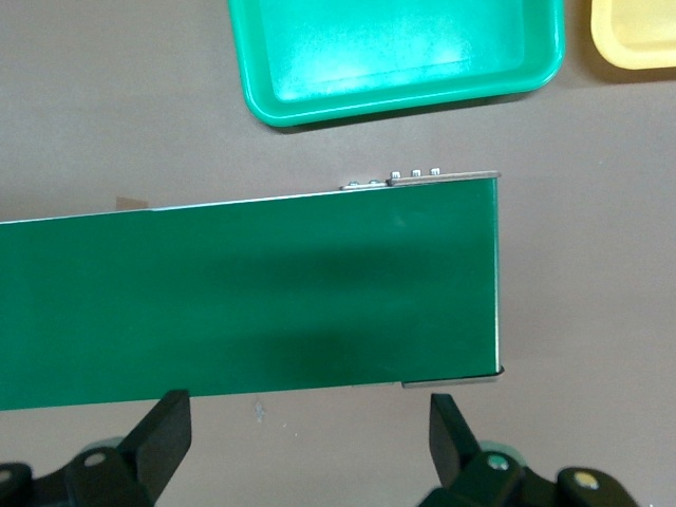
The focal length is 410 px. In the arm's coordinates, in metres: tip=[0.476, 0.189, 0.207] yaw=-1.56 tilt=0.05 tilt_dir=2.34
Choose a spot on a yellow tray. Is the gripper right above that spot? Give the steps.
Yellow tray: at (632, 31)
Where the gripper would land: (330, 306)
Offset right in the image ≈ 0.245 m
Offset up in the image ≈ 0.211 m
Image right, in the arm's axes = (cos(yaw), sin(yaw)) = (cos(-1.56), sin(-1.56)) = (0.011, -1.000)
Image up, in the arm's axes = (-sin(yaw), cos(yaw)) = (1.000, 0.011)
Move = offset right · image right + offset up · image up = 0.245 · (0.011, -1.000) + 0.211 · (1.000, 0.011) = (0.214, -0.243) m
New position = tip + move = (0.476, 0.189) + (0.214, -0.243) = (0.690, -0.054) m
Length of the move = √(0.214² + (-0.243)²) = 0.324 m
Lined up (within 0.02 m)? 0.324 ≥ 0.02, so no
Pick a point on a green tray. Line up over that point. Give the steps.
Green tray: at (318, 58)
Where the gripper would land: (330, 306)
Offset right in the image ≈ -0.010 m
Offset up in the image ≈ 0.195 m
Image right, in the arm's axes = (cos(yaw), sin(yaw)) = (cos(-1.56), sin(-1.56)) = (0.011, -1.000)
Image up, in the arm's axes = (-sin(yaw), cos(yaw)) = (1.000, 0.011)
Move = offset right · image right + offset up · image up = -0.010 · (0.011, -1.000) + 0.195 · (1.000, 0.011) = (0.195, 0.012) m
New position = tip + move = (0.476, 0.189) + (0.195, 0.012) = (0.671, 0.201) m
Length of the move = √(0.195² + 0.012²) = 0.195 m
Lined up before the move (within 0.02 m)? 0.195 ≥ 0.02, so no
